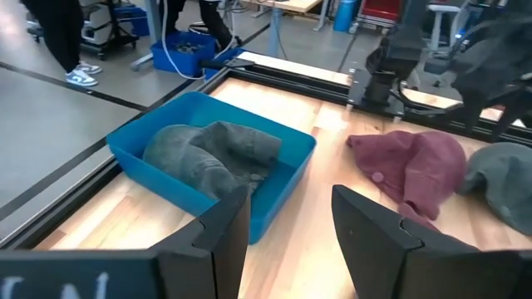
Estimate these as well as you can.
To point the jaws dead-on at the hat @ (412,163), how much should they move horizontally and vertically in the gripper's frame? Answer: 9.0in right and 4.5in down
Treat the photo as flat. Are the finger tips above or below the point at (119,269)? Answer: above
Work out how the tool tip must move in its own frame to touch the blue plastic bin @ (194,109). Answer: 6.0in left, 1.7in down and 16.3in forward
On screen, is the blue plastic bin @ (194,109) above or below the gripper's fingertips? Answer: above
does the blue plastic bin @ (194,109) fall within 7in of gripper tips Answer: nope
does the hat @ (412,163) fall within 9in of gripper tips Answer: nope
